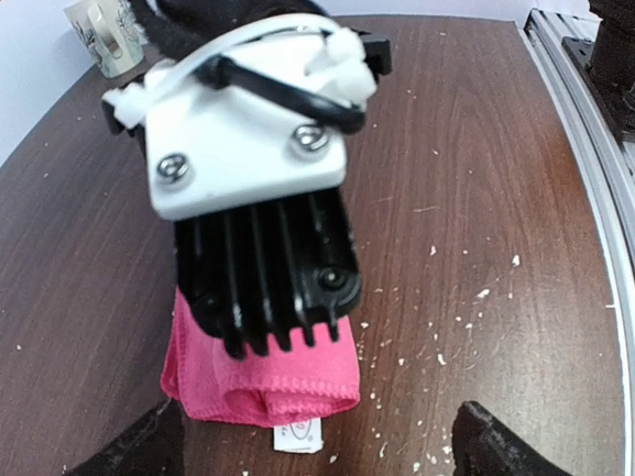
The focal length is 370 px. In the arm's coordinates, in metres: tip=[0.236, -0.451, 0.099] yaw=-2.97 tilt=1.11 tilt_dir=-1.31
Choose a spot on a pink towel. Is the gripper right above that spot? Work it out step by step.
Pink towel: at (306, 383)
Spot straight below the gripper: (349, 452)
Offset right in the image ≈ -0.010 m
Offset up in the image ≈ 0.021 m
Image right, in the arm's axes = (cos(yaw), sin(yaw)) = (cos(-2.97), sin(-2.97)) = (-0.985, -0.171)
Image up, in the arm's axes = (-sin(yaw), cos(yaw)) = (0.171, -0.985)
Move = offset right × image right + offset up × image up = -0.010 × (-0.985, -0.171) + 0.021 × (0.171, -0.985) = (0.013, -0.019) m
Goal = tip + move = (0.236, -0.451) + (0.013, -0.019) = (0.249, -0.470) m
Distance to move = √(0.013² + (-0.019)²) = 0.023 m
Lined up (within 0.02 m)? 0.023 ≥ 0.02, so no
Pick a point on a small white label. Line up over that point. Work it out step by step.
Small white label: at (298, 438)
Spot straight below the gripper: (349, 452)
Offset right in the image ≈ -0.025 m
Offset up in the image ≈ 0.008 m
Image right, in the arm's axes = (cos(yaw), sin(yaw)) = (cos(-2.97), sin(-2.97)) = (-0.985, -0.171)
Image up, in the arm's axes = (-sin(yaw), cos(yaw)) = (0.171, -0.985)
Move = offset right × image right + offset up × image up = -0.025 × (-0.985, -0.171) + 0.008 × (0.171, -0.985) = (0.026, -0.004) m
Goal = tip + move = (0.236, -0.451) + (0.026, -0.004) = (0.262, -0.455) m
Distance to move = √(0.026² + (-0.004)²) = 0.026 m
Lined up already (within 0.02 m)? 0.026 ≥ 0.02, so no
